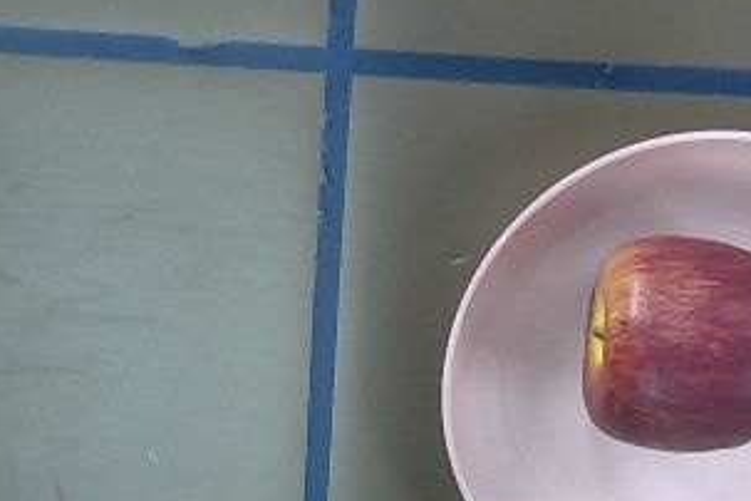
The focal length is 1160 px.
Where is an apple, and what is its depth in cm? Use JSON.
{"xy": [692, 365], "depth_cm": 37.4}
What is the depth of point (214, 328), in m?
0.453
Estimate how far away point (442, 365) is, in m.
0.458
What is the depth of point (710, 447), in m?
0.395
